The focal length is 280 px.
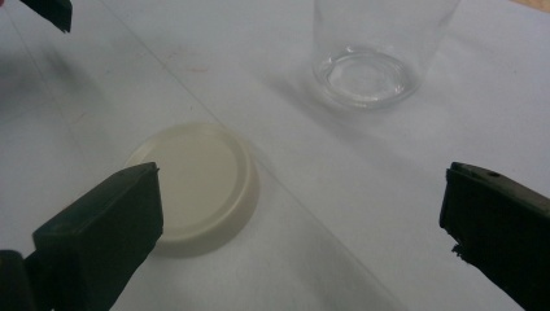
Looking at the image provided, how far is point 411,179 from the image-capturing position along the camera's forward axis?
0.175m

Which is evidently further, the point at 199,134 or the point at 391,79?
the point at 391,79

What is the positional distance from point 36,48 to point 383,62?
1.121 feet

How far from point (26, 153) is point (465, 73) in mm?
345

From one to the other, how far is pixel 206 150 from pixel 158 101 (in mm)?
84

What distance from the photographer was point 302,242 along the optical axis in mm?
156

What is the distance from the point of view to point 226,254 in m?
0.155

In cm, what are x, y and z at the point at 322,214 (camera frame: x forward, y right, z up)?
(16.5, 2.8, -3.5)

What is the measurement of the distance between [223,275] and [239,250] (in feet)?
0.049

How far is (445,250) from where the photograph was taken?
15.0 cm

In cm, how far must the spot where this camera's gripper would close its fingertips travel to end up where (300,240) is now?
6.1

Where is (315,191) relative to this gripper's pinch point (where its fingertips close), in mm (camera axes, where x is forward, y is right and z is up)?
(62, 17, -16)

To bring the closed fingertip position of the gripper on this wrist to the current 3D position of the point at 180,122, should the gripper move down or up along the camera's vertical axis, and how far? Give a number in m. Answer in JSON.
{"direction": "up", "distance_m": 0.032}

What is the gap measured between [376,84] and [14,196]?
0.888ft

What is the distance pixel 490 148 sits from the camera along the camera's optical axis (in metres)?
0.184

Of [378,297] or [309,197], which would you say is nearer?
[378,297]

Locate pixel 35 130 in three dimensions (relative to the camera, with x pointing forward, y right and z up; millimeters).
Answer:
(222, -189, 20)

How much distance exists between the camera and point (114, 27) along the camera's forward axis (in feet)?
0.979

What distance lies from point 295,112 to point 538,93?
0.182 metres

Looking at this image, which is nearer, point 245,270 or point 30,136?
point 245,270

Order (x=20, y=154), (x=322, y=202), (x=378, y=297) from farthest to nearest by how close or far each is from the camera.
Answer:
(x=20, y=154) → (x=322, y=202) → (x=378, y=297)

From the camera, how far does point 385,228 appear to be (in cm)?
15.8

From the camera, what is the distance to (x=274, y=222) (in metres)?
0.164

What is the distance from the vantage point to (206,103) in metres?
0.225

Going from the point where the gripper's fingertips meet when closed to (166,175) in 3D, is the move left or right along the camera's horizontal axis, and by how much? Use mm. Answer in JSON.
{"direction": "left", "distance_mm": 74}

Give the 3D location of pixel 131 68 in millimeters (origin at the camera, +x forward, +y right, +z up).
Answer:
(257, -131, 80)

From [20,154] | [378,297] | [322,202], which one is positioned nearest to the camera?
[378,297]
